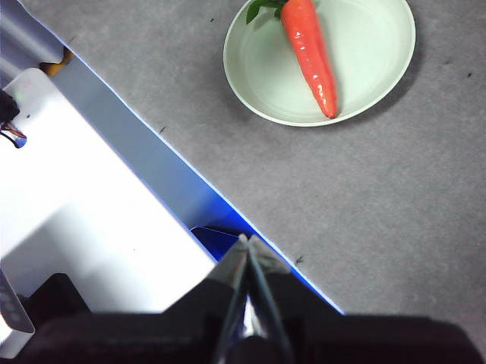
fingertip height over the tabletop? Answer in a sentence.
I'd estimate 20.4 centimetres.
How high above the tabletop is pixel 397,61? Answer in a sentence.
It's 1.6 centimetres up.
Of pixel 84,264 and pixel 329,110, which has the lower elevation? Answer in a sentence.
Pixel 84,264 is lower.
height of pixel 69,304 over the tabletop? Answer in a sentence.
Its height is 2.1 centimetres.
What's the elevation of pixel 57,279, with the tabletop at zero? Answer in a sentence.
It's 1.6 centimetres up.
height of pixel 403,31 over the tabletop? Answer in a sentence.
Its height is 1.9 centimetres.
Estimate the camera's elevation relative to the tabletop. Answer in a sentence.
It's 33.5 centimetres up.
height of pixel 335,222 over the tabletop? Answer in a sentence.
It's 0.0 centimetres up.
